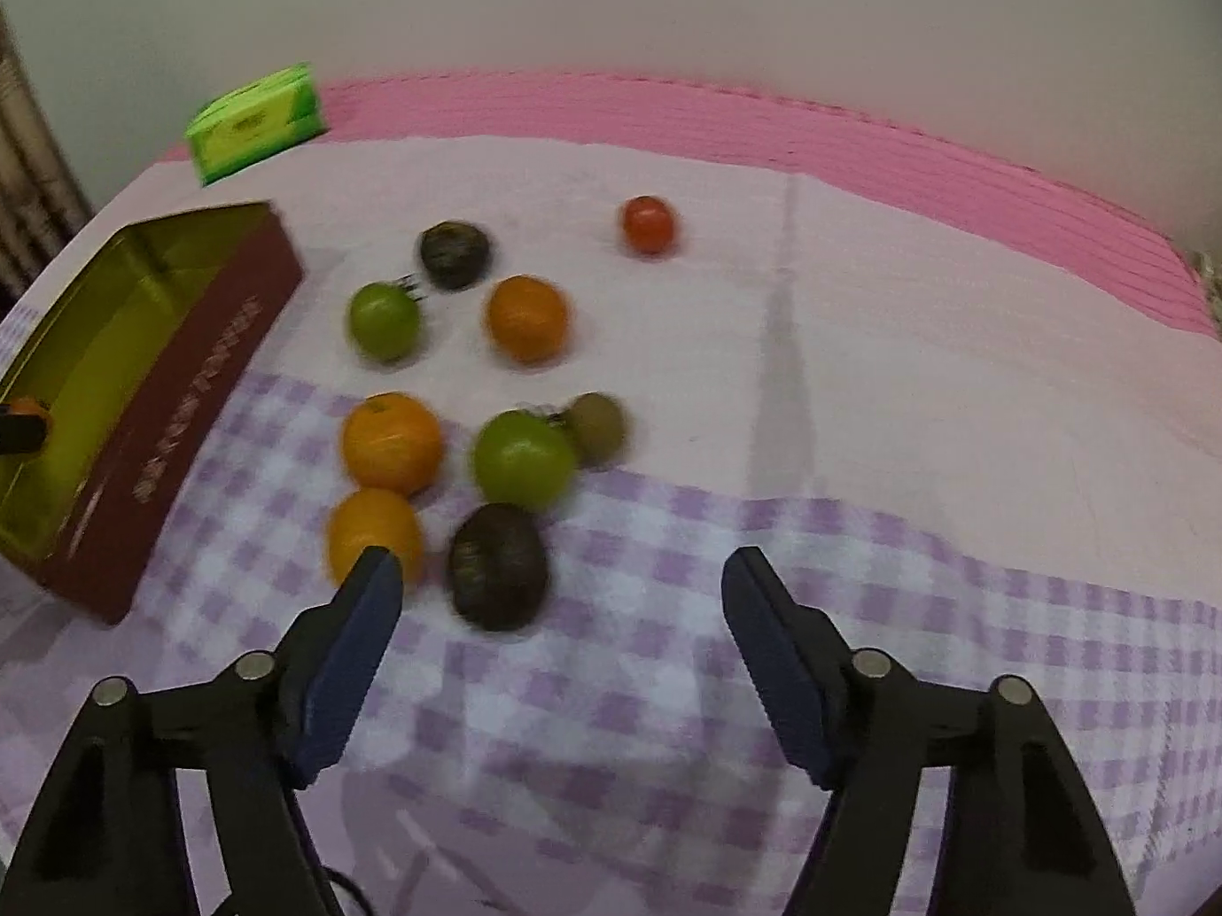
With the gripper opened to 6cm, will the small red tomato fit between the fingers? Return a boolean.

True

Where along the depth axis is the small red tomato, counting from the camera?

It's about 26.0cm away.

Kindly provide the distance between the dark fruit at x=497, y=563 and the small red tomato at x=647, y=224.

It's about 18.4cm.

